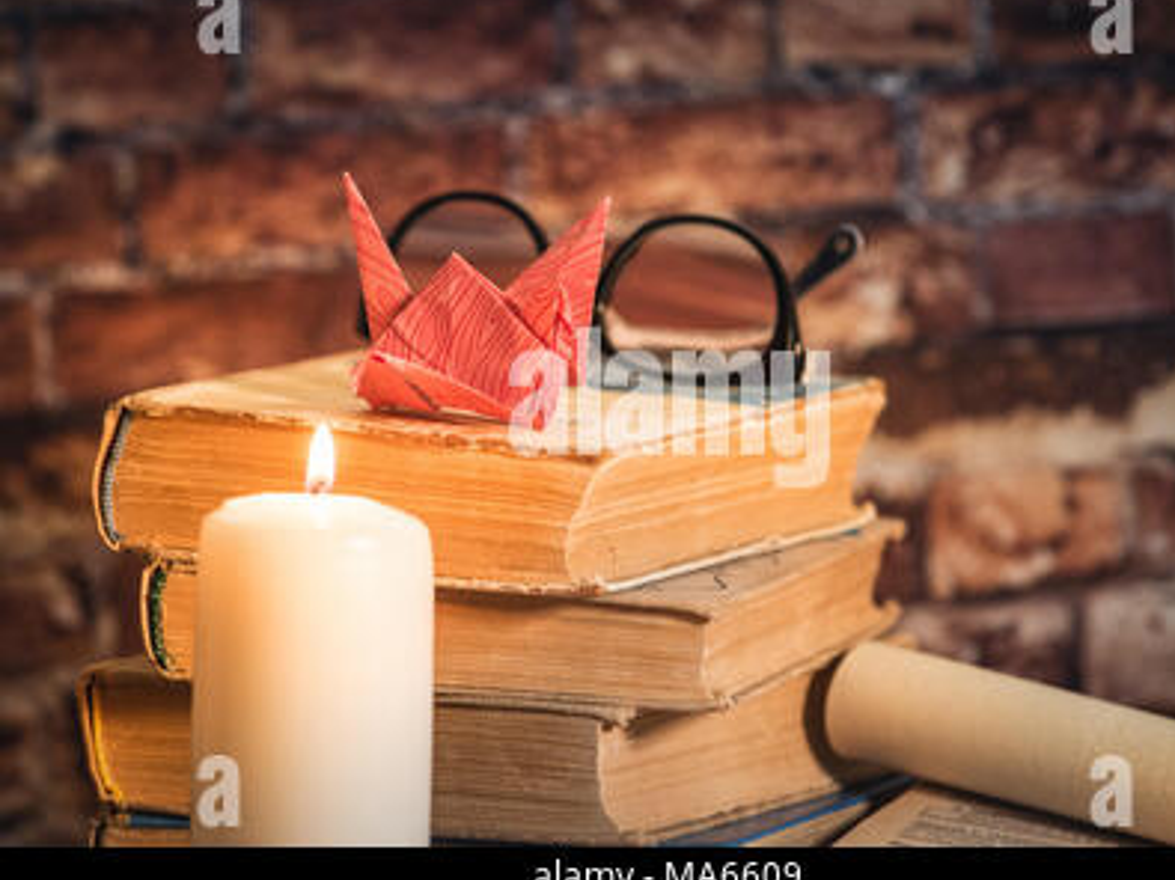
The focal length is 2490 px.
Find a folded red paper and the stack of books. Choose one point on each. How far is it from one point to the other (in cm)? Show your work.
Folded red paper: at (477, 325), depth ≈ 67.8 cm
Stack of books: at (539, 605), depth ≈ 67.4 cm
Difference across the image ≈ 7.8 cm
Depth difference = 67.8 - 67.4 = 0.4 cm
Total distance = √(difference across the image² + depth difference²) = √(7.8² + 0.4²) = 7.8 cm
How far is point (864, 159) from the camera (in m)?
0.976
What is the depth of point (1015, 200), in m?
0.982
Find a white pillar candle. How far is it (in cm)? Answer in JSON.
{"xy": [313, 670], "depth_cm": 59.8}
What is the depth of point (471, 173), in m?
0.969
